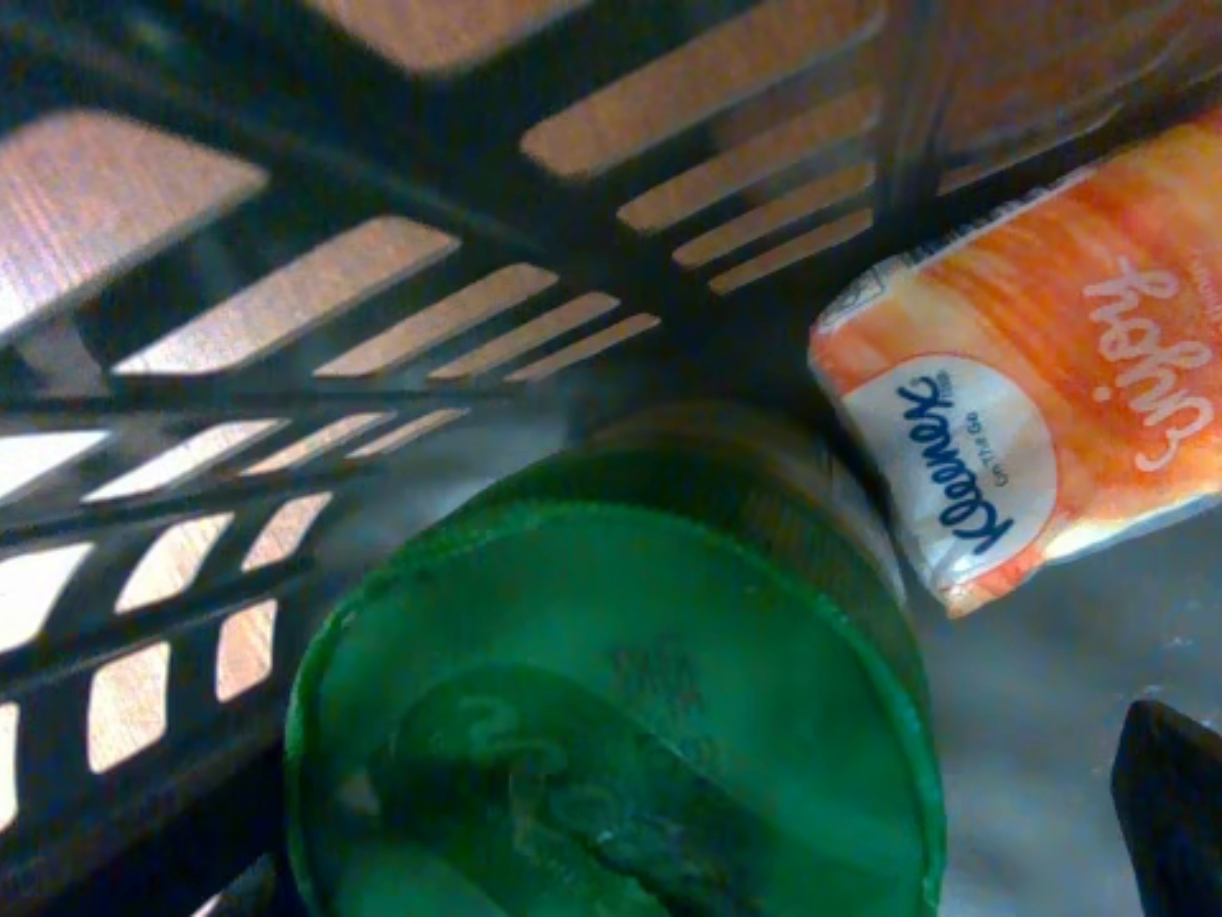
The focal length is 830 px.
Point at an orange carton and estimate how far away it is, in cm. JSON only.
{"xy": [1123, 355], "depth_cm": 11.6}
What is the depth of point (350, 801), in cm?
8.3
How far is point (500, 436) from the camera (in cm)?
15.8
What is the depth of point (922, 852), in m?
0.077
